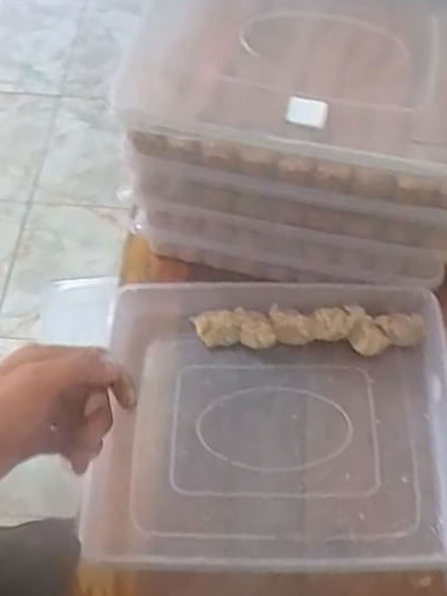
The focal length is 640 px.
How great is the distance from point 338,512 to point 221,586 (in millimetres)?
136

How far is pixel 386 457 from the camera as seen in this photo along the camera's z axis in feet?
2.198

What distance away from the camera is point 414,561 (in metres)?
0.583

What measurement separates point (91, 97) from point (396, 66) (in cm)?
144.3

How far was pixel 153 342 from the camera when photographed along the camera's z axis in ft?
2.432

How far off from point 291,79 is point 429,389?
13.84 inches

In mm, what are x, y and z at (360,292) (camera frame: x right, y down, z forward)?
(154, -6, 709)

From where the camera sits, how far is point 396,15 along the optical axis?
635 millimetres

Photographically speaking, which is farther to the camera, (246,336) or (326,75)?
(246,336)

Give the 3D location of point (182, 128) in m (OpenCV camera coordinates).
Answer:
(-0.037, -0.156, 0.578)

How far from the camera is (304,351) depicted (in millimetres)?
726

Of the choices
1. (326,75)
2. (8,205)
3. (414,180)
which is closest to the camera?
(414,180)

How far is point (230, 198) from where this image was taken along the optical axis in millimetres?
632

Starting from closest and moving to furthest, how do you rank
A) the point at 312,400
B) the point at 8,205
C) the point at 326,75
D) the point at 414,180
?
the point at 414,180 → the point at 326,75 → the point at 312,400 → the point at 8,205

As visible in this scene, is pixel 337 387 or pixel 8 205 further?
pixel 8 205

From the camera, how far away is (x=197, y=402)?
70.9 cm

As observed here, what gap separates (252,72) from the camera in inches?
24.07

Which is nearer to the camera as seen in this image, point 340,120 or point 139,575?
point 340,120

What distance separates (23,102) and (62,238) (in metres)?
0.539

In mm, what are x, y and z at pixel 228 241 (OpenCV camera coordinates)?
(5, -64, 714)

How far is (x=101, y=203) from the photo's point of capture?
5.666 ft

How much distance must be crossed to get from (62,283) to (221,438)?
0.893m

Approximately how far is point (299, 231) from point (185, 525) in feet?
1.051
